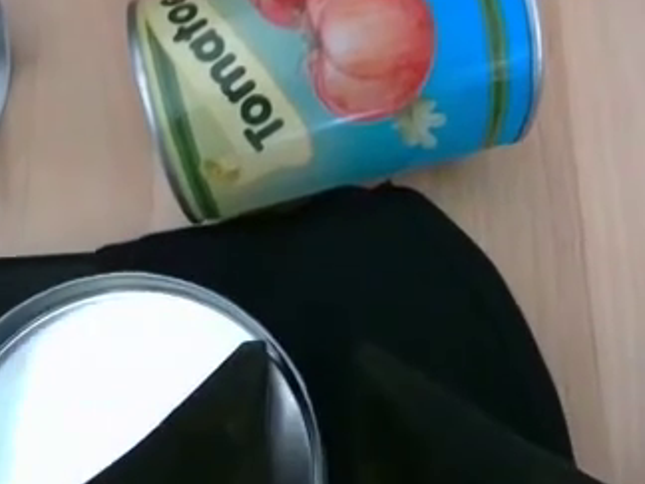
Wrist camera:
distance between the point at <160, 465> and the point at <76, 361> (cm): 7.8
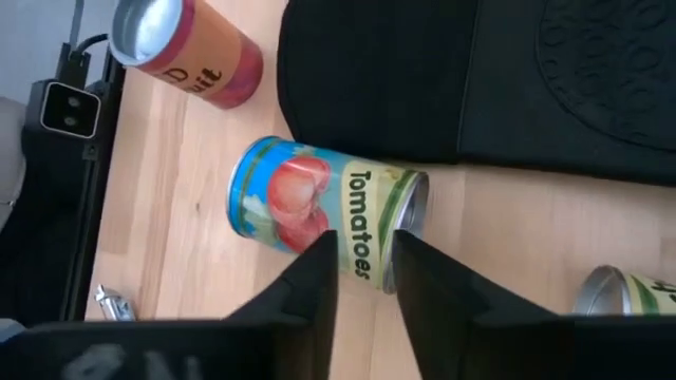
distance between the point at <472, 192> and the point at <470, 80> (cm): 6.5
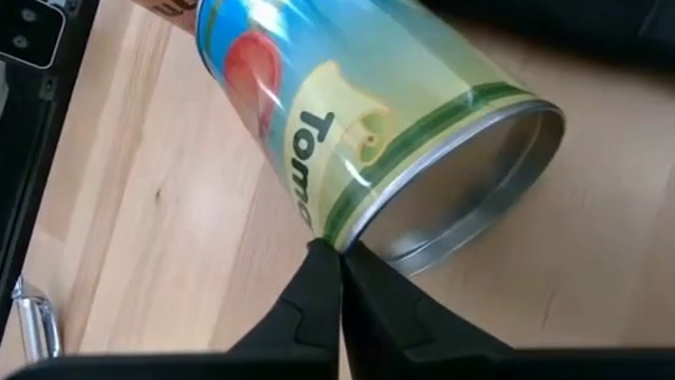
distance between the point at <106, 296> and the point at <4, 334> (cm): 11.9
